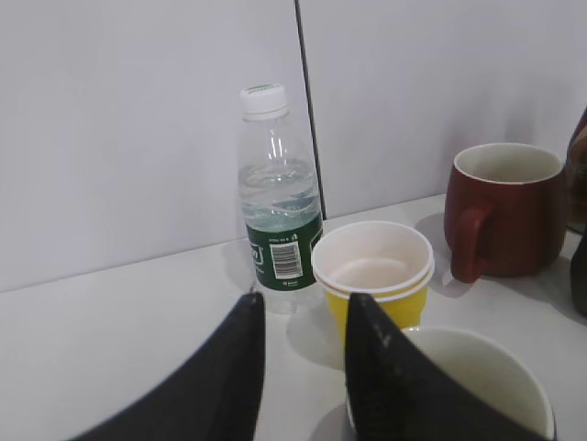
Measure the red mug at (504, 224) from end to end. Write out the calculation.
True span ≈ 11.0 cm
Endpoints: (500, 144), (508, 276)
Span in the image = √((508 - 500)² + (276 - 144)²) = 132 px
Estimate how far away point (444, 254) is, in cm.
39.7
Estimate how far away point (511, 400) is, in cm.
18.9
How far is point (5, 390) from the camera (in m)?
0.32
